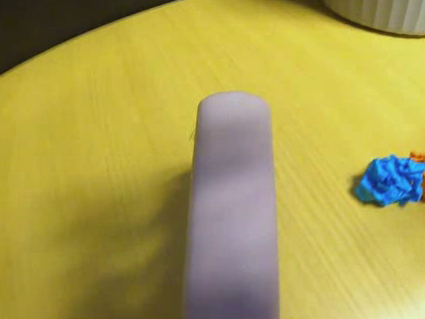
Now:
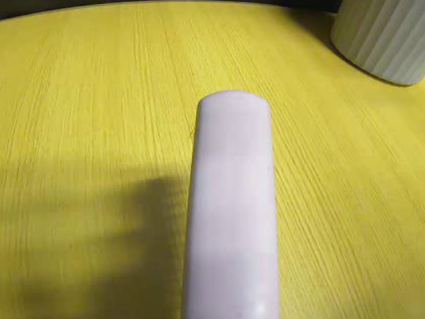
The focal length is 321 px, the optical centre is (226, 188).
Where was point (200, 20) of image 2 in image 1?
[162, 30]
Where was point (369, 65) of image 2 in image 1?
[381, 22]
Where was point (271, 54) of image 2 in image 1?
[256, 46]
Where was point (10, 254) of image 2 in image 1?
out of view
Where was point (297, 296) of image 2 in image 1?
out of view
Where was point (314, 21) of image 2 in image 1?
out of view
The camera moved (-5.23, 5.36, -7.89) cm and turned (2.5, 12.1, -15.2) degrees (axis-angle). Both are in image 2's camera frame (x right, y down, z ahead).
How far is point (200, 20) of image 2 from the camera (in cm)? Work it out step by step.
Match in image 1: (162, 30)
Lens distortion: too large to triangulate
Depth by eye ≈ 40.9 cm
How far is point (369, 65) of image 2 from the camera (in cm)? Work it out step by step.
Match in image 1: (381, 22)
Lens distortion: too large to triangulate
Depth by eye ≈ 40.3 cm
